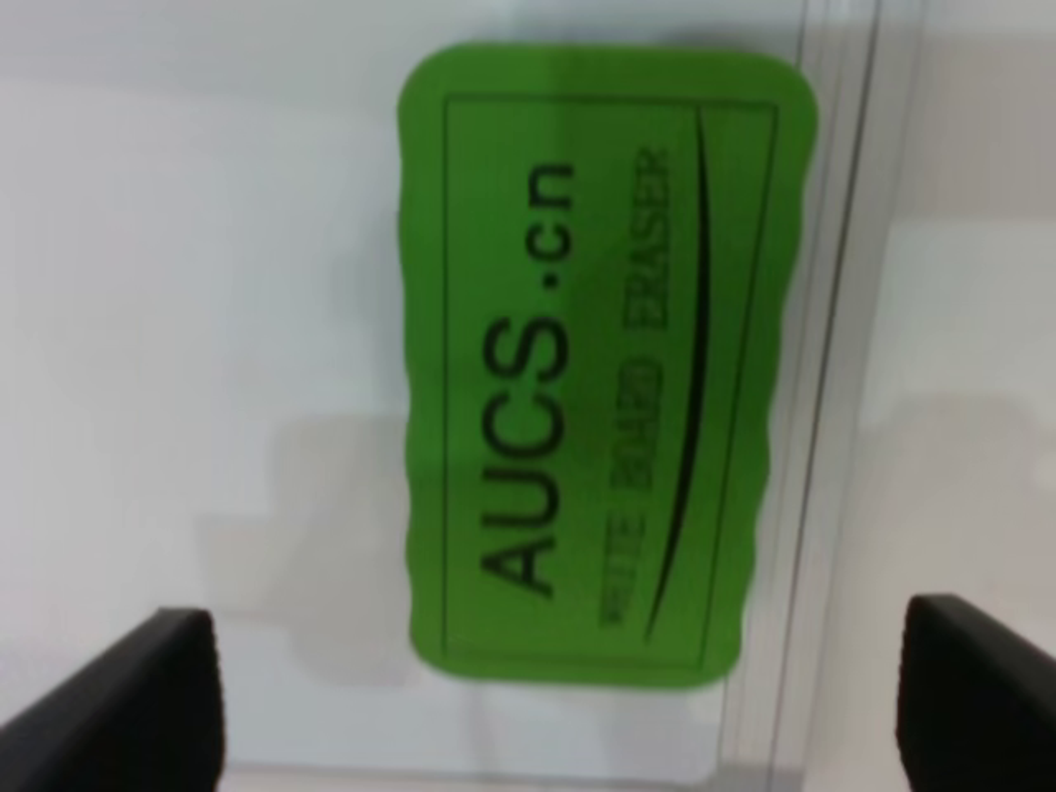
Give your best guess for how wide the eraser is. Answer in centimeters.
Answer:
6.3 cm.
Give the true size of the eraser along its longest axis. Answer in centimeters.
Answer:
11.6 cm.
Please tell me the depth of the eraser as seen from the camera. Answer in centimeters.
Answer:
17.0 cm.
